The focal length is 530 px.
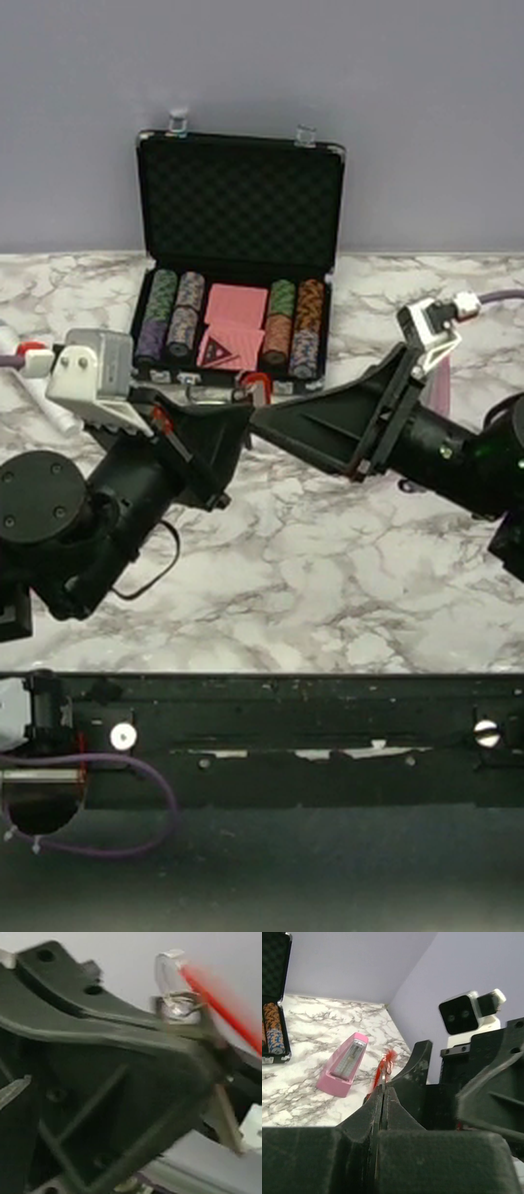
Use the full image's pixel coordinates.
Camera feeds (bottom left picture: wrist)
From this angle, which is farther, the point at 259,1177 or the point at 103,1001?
the point at 259,1177

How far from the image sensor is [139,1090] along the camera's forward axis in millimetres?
171

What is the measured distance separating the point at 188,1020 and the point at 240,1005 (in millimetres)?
561

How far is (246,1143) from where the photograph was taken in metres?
0.53

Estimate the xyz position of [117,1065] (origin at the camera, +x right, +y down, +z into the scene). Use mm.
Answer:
(-4, 1, 175)

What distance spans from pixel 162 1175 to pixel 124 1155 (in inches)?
24.83

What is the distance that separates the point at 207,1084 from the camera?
0.471 ft

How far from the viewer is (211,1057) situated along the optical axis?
0.15 meters

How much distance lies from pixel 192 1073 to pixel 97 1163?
0.07 m

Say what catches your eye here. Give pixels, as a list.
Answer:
- thin red keyring (243, 1035)

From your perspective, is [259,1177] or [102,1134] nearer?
[102,1134]

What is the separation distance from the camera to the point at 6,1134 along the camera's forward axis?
0.13 m

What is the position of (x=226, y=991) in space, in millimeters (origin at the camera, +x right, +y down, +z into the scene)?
(125, -95, 688)

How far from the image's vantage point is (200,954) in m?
0.67

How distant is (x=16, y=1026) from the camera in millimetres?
193

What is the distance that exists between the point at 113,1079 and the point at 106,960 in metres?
0.54

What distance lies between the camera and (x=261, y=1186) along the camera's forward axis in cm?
80.5
